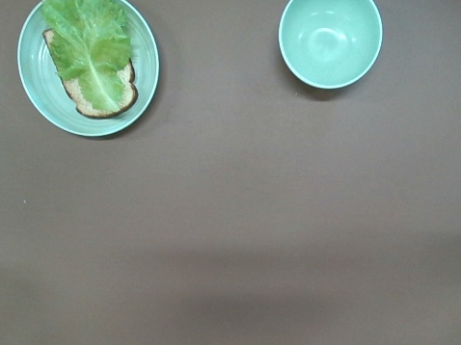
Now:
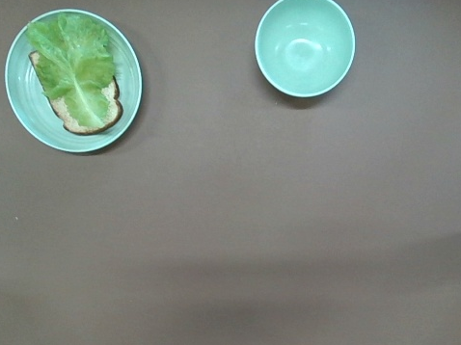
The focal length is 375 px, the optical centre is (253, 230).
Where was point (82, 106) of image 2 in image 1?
[97, 88]
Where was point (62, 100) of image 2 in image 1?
[75, 82]
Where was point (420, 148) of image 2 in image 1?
[441, 146]
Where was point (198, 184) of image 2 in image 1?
[212, 174]
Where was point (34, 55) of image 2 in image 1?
[48, 33]
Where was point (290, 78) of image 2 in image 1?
[312, 68]
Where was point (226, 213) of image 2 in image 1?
[239, 205]
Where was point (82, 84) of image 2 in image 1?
[97, 65]
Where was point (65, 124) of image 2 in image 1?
[77, 107]
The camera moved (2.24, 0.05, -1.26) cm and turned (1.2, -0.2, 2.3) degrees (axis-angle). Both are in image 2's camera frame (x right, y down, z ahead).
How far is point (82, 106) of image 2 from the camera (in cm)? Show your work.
In image 1: (97, 88)
Lens distortion: small
With the camera's turn undone = (97, 88) rotated by (-1.2, 0.2, -2.3) degrees = (94, 103)
Parallax in x = 94 - 82 = 12 px
Pixels from centre = 94 - 253 = -159 px
Depth = (focal length · move right - pixels from centre · move ahead) / parallax = (375 · 2.24 - (-159) · (-1.26)) / 12 = (840 - 200.34) / 12 = 639.66 / 12 = 53.3 cm
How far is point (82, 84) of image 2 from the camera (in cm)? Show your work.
In image 1: (97, 65)
Lens distortion: small
With the camera's turn undone = (97, 65) rotated by (-1.2, 0.2, -2.3) degrees = (94, 81)
Parallax in x = 94 - 82 = 12 px
Pixels from centre = 94 - 253 = -159 px
Depth = (focal length · move right - pixels from centre · move ahead) / parallax = (375 · 2.24 - (-159) · (-1.26)) / 12 = (840 - 200.34) / 12 = 639.66 / 12 = 53.3 cm
